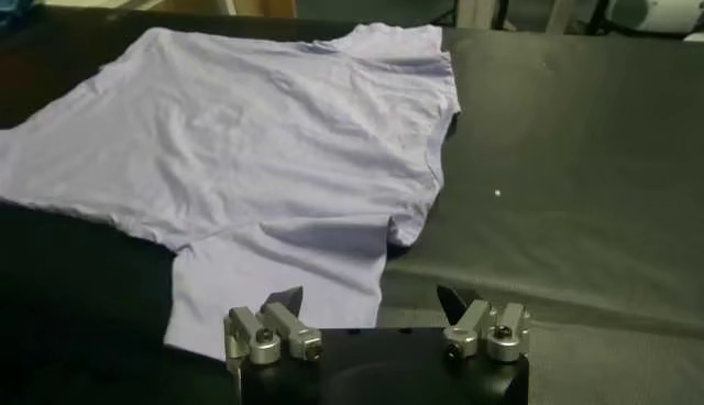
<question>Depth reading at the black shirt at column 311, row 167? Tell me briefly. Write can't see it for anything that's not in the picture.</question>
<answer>can't see it</answer>
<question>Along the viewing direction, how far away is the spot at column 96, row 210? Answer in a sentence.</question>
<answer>From where the picture was taken, the spot at column 96, row 210 is about 0.342 m away.</answer>
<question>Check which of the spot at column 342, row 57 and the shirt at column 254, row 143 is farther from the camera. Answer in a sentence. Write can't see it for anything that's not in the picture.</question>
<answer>Of the spot at column 342, row 57 and the shirt at column 254, row 143, the more remote from the camera is the spot at column 342, row 57.</answer>
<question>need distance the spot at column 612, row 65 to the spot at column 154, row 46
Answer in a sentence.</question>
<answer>The spot at column 612, row 65 and the spot at column 154, row 46 sit about 0.687 m from each other.</answer>
